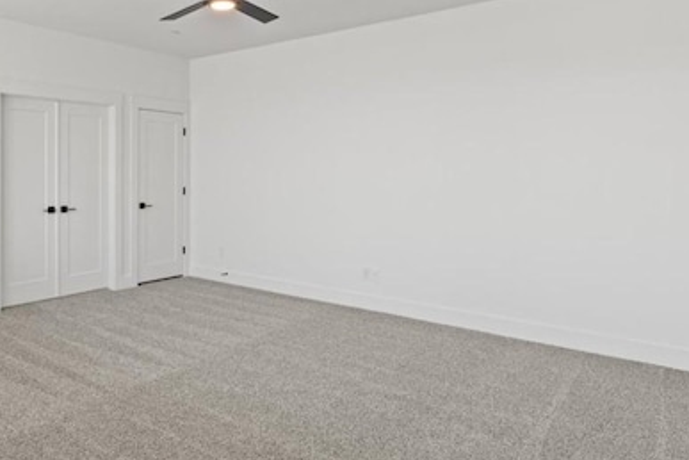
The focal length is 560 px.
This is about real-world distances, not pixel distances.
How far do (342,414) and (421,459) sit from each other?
0.56 meters

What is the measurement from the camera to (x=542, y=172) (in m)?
4.82

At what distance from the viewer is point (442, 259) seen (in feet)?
17.5

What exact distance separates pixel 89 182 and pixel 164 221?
1.14 m

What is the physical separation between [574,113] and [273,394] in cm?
312

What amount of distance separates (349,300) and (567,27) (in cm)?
310

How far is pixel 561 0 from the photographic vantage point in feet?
15.1

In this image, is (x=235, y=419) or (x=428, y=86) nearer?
(x=235, y=419)

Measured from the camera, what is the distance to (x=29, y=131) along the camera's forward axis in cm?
511

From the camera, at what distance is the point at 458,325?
17.3 feet

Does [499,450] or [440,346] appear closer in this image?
[499,450]

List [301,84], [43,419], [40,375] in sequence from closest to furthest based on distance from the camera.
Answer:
[43,419]
[40,375]
[301,84]

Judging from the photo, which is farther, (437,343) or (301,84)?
(301,84)

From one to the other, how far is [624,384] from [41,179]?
17.0ft

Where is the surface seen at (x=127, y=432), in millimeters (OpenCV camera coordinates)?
(-1134, 1046, 2896)

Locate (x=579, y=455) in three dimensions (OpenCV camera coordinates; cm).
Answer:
(111, 108, 308)

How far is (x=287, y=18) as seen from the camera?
5121 millimetres

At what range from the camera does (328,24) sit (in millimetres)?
5378

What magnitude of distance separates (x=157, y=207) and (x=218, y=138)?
3.67ft

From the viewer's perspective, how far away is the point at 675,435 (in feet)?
11.1

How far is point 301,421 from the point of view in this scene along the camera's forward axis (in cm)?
319

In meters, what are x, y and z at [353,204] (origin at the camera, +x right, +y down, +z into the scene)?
(0.06, -0.27, 5.78)

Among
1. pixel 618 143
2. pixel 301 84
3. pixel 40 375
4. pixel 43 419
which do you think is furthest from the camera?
pixel 301 84
